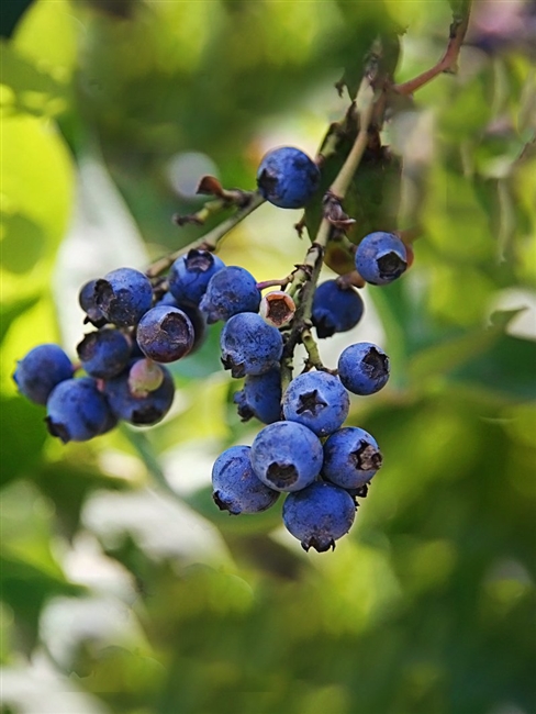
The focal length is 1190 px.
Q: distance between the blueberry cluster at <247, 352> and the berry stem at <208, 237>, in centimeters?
4.0 cm
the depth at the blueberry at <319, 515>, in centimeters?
20.1 cm
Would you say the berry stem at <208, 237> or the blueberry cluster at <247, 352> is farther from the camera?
the berry stem
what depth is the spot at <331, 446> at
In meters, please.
0.204 m
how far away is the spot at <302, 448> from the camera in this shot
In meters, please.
0.198 m
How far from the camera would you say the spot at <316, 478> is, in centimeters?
20.7 cm
